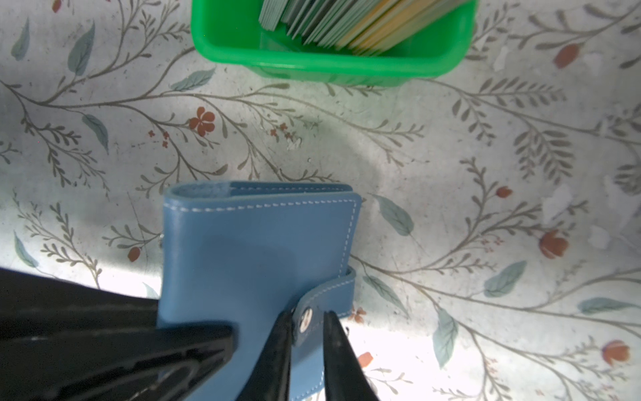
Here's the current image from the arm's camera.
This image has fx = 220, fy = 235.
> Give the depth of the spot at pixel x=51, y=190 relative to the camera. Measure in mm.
151
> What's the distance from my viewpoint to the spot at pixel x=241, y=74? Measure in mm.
123
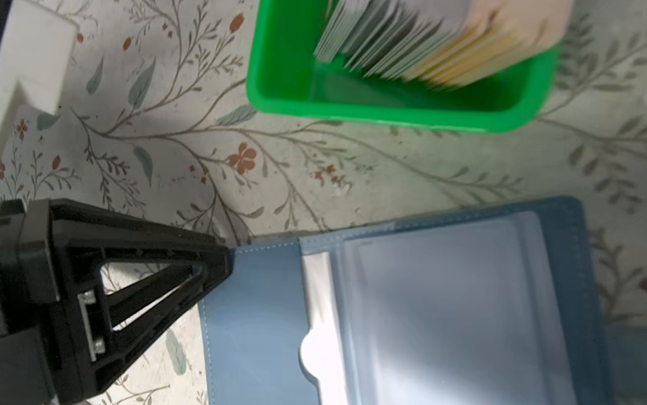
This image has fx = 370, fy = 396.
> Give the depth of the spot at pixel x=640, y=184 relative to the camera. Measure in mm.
143
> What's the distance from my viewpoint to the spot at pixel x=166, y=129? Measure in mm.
210
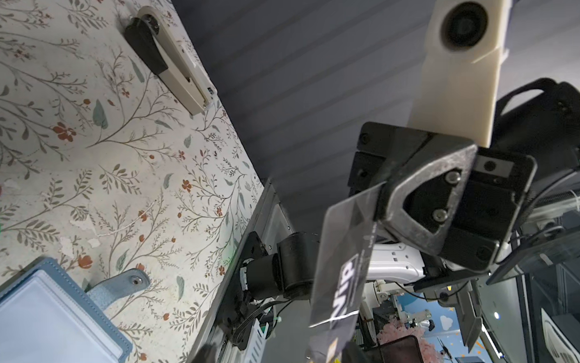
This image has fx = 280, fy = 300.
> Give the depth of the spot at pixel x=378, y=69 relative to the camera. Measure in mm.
591
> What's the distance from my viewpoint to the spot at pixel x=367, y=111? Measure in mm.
626
